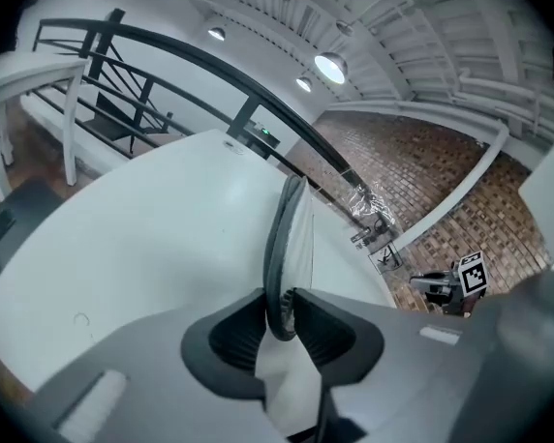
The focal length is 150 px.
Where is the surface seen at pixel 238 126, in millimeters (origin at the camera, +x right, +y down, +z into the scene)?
(-194, -483, 642)

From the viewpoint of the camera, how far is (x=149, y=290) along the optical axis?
0.267 feet

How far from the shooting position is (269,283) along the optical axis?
97mm

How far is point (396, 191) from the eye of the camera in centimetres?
131.9

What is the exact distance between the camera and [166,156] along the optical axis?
0.181m

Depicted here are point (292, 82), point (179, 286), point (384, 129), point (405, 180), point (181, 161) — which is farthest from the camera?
point (292, 82)

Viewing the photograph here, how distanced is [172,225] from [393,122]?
2.946m

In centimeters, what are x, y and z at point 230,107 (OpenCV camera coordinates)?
(-152.0, -375.8, 393.3)

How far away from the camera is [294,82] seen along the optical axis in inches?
143.25

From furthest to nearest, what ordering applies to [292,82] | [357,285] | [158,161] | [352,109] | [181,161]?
[292,82]
[352,109]
[357,285]
[181,161]
[158,161]

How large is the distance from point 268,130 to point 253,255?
5.663 meters

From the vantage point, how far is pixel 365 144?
204.0cm

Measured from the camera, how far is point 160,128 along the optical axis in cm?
320.2

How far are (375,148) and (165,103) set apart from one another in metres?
5.623

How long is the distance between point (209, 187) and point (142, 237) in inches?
4.95

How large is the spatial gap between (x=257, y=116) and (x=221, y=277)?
5.631 m

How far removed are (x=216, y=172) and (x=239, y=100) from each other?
5.391 m

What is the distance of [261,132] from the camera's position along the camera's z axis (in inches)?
189.08

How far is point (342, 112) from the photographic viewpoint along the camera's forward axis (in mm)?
3282

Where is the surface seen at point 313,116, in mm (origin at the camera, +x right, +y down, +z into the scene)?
(1319, -3796, 4478)

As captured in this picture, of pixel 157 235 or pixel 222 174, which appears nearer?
pixel 157 235

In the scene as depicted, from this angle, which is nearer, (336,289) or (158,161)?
(158,161)

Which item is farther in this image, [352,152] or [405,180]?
[352,152]
